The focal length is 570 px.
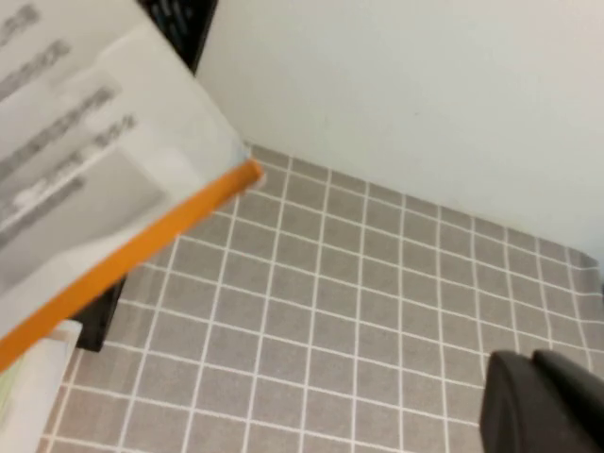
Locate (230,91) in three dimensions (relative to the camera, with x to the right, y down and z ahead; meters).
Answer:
(-0.071, -0.151, 0.585)

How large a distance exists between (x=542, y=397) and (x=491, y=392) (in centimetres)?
2.0

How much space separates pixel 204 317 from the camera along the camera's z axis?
1.689ft

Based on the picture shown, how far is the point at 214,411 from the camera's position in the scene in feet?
1.565

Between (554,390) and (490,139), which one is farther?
(490,139)

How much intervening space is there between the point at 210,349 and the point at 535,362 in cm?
41.9

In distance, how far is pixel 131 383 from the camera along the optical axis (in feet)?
1.518

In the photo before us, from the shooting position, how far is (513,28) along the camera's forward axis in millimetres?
502

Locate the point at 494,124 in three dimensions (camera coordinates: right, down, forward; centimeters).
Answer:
(20.1, -11.9, 59.5)

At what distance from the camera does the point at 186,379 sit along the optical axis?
48.1cm

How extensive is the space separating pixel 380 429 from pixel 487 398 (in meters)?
0.435

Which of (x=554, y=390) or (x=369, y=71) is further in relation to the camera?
(x=369, y=71)

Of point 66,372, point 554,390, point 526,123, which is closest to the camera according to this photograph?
point 554,390

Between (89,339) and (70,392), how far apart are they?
0.041 m

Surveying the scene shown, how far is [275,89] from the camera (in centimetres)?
57.8

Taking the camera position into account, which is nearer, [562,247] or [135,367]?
[135,367]

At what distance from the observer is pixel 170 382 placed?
18.69 inches

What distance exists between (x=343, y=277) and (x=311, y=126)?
16.6 centimetres

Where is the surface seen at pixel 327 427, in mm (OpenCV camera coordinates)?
(24, 166, 507)

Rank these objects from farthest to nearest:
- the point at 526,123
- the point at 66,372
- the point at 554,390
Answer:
the point at 526,123, the point at 66,372, the point at 554,390

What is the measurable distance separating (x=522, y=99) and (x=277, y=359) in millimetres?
345

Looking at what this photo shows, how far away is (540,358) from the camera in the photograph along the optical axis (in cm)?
11.0

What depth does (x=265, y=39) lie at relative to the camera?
1.738 ft
